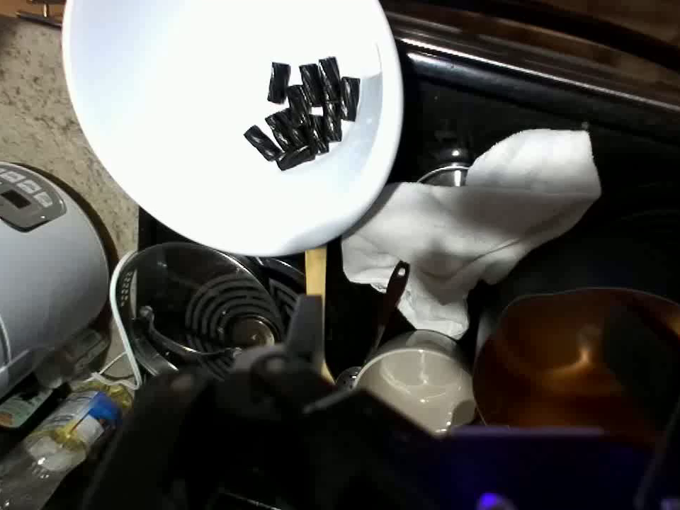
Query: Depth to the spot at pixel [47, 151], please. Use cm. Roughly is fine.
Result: The spot at pixel [47, 151] sits about 68 cm away.
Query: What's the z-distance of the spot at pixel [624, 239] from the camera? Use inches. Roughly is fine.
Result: 20 in or so.
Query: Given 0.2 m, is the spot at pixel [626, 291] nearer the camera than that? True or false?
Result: false
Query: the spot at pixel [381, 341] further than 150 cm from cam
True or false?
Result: false
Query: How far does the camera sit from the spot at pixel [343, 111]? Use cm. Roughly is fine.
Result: It's about 50 cm away.
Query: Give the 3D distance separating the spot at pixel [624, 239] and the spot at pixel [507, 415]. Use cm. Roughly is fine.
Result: roughly 22 cm
